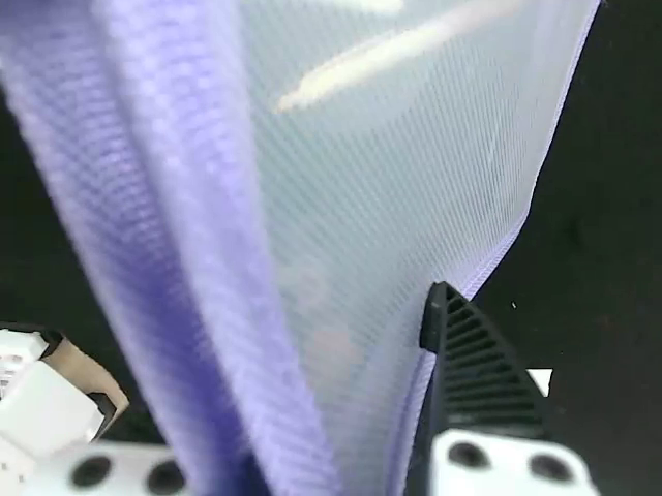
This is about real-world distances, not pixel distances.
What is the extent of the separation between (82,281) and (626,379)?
317mm

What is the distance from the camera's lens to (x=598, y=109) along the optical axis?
22.1 cm

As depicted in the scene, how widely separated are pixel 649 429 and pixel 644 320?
83 millimetres

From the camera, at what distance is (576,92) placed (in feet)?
0.713

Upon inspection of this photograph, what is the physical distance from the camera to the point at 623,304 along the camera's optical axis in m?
0.265

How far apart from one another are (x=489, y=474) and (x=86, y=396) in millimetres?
232

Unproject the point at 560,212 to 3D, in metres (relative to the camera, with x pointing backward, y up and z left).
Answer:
(-0.241, 0.016, -0.120)

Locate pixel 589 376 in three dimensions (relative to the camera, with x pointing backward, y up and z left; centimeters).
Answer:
(-28.5, -8.1, -16.0)

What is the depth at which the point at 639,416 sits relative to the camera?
0.969 ft

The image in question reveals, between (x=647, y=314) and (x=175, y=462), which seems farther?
(x=647, y=314)

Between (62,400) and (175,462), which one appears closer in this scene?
(175,462)

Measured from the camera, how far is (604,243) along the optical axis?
0.249 meters

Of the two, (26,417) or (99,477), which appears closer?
(99,477)

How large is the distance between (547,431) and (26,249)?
24.1 centimetres

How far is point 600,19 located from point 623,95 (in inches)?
1.46

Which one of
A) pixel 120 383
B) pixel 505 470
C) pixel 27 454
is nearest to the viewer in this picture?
pixel 505 470

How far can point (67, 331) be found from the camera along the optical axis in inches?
9.89

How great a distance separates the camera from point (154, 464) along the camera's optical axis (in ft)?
0.247

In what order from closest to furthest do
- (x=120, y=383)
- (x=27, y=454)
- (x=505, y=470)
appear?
(x=505, y=470) < (x=27, y=454) < (x=120, y=383)

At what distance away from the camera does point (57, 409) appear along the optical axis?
0.226 meters

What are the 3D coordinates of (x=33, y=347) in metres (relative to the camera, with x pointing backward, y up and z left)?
(-0.245, -0.055, 0.152)

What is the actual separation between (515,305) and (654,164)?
0.098 meters

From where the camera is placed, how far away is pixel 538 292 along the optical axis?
26.0 cm
